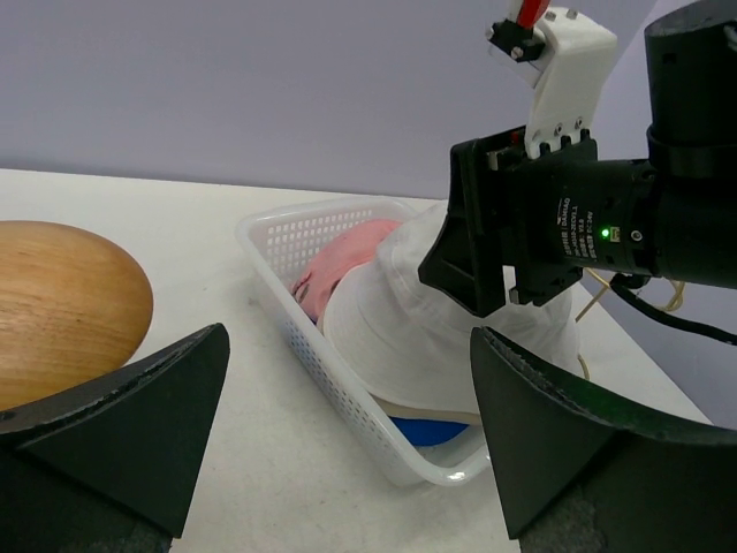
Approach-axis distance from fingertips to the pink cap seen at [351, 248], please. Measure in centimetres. 26.9 centimetres
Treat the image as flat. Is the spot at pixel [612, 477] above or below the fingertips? below
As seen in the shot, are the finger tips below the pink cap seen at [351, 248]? yes
